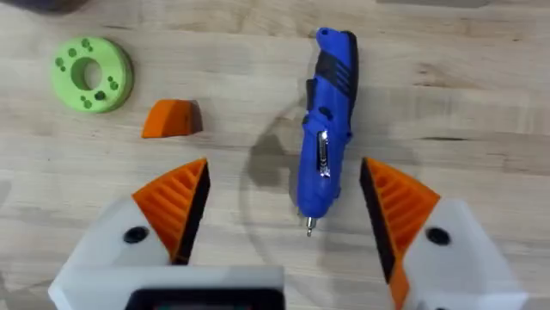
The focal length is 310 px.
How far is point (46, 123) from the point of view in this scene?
38.7cm

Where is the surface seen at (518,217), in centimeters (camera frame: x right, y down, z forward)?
(27.6, 7.8, 36.3)

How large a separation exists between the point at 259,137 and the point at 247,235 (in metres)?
0.121

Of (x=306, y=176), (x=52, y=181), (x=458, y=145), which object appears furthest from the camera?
(x=52, y=181)

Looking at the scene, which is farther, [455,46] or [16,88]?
[16,88]

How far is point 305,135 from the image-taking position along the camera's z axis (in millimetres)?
336

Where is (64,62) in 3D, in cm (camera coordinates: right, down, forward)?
(-24.4, -10.0, 35.8)

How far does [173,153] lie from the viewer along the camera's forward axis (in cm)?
38.0

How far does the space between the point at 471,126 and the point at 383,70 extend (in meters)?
0.118

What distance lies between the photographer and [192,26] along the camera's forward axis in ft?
1.202

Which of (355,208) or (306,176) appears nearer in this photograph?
(306,176)

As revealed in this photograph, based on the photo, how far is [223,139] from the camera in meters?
0.375

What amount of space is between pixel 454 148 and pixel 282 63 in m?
0.220

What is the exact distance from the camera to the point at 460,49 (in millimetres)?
351

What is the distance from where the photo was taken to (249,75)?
1.204ft

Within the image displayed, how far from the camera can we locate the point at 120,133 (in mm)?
382

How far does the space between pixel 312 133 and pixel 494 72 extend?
21.8cm
